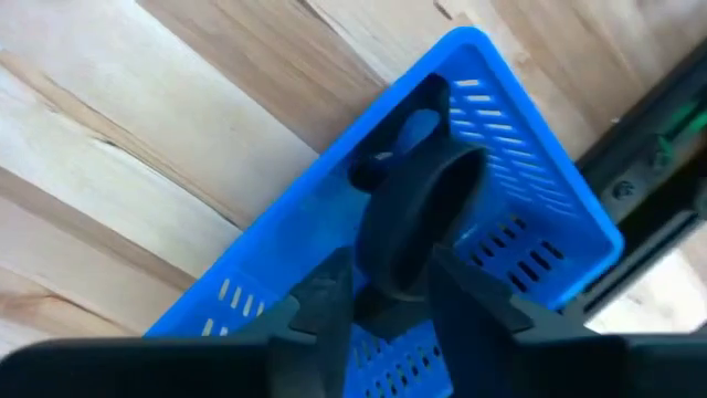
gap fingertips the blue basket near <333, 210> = 7 cm
